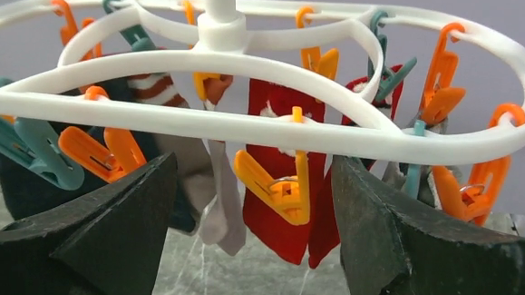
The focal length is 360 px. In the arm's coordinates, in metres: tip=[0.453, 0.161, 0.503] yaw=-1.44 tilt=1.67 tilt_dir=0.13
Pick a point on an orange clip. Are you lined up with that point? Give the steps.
Orange clip: pixel (470, 202)
Going straight down, the gripper lands at: (252, 161)
Offset right in the picture ≈ 0.104 m
Offset up in the picture ≈ 0.001 m
Picture right, in the arm's axes = (cos(yaw), sin(yaw)) = (cos(-1.44), sin(-1.44)) = (0.130, -0.991)
Picture up, in the arm's axes = (-sin(yaw), cos(yaw)) = (0.991, 0.130)
Move = offset right * picture right + offset up * picture up = 0.104 * (0.130, -0.991) + 0.001 * (0.991, 0.130) = (0.015, -0.103) m
Goal = tip + move = (0.453, 0.161) + (0.015, -0.103) = (0.468, 0.058) m
Distance to move = sqrt(0.015^2 + (-0.103)^2) = 0.104 m
Lined up (within 0.02 m)? 0.104 >= 0.02, so no
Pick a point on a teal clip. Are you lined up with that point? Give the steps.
Teal clip: pixel (28, 142)
Going straight down, the gripper lands at: (252, 161)
Offset right in the picture ≈ -0.113 m
Offset up in the picture ≈ 0.022 m
Picture right, in the arm's axes = (cos(yaw), sin(yaw)) = (cos(-1.44), sin(-1.44)) = (0.130, -0.991)
Picture up, in the arm's axes = (-sin(yaw), cos(yaw)) = (0.991, 0.130)
Move = offset right * picture right + offset up * picture up = -0.113 * (0.130, -0.991) + 0.022 * (0.991, 0.130) = (0.007, 0.115) m
Goal = tip + move = (0.453, 0.161) + (0.007, 0.115) = (0.460, 0.276) m
Distance to move = sqrt(0.007^2 + 0.115^2) = 0.115 m
Lined up (within 0.02 m)? 0.115 >= 0.02, so no
